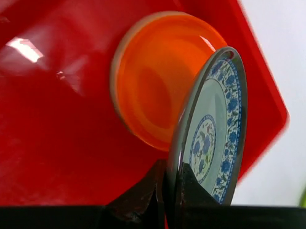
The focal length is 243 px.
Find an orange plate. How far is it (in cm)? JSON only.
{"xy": [155, 76], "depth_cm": 26.2}
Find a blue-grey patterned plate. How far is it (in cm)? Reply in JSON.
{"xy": [219, 128], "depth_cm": 20.6}
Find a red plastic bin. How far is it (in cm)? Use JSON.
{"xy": [41, 125], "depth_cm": 24.7}
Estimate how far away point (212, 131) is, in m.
0.20
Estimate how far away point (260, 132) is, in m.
0.34
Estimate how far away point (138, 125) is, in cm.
26.1
